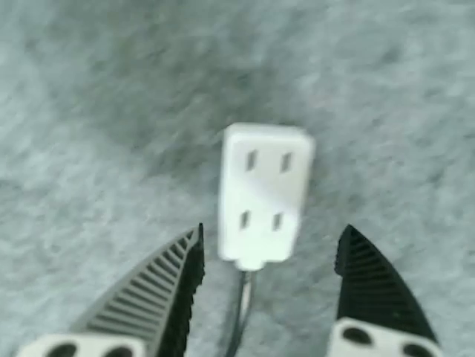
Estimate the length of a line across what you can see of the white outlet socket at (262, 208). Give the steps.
Actual size ≈ 6.0 cm
Endpoints: (257, 270), (270, 125)
Size in pixels = √((270 − 257)² + (270 − 125)²) = 146 px
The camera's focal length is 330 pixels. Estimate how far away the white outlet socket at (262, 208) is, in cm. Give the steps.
Depth = focal length × actual size ÷ size in pixels = 330 × 6.0 ÷ 146 = 13.6 cm
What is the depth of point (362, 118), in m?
0.13
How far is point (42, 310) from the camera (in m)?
0.17
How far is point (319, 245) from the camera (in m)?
0.15
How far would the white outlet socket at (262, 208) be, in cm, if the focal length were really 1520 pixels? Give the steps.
Depth = focal length × actual size ÷ size in pixels = 1520 × 6.0 ÷ 146 = 62.5 cm
